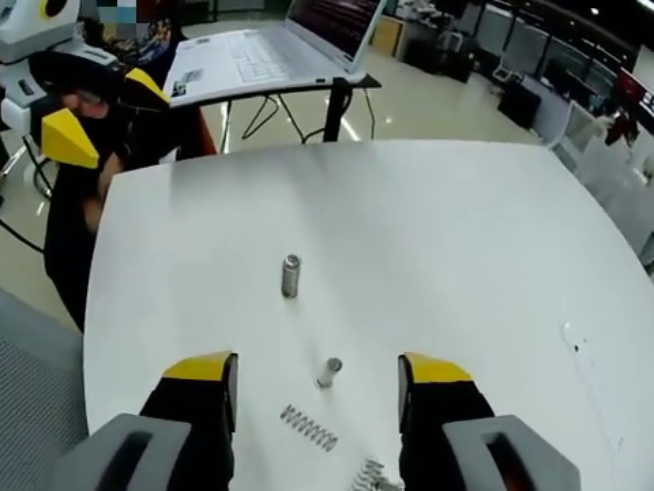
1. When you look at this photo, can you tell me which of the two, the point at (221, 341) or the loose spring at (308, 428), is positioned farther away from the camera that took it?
Looks like the point at (221, 341).
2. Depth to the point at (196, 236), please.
It's 31.7 cm away.
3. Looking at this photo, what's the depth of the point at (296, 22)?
The camera is 45.0 cm from the point at (296, 22).
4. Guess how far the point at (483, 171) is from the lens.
It's 52.5 cm away.
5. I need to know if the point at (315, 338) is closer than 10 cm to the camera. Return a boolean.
False
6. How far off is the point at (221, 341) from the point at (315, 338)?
Roughly 8.9 cm in a straight line.
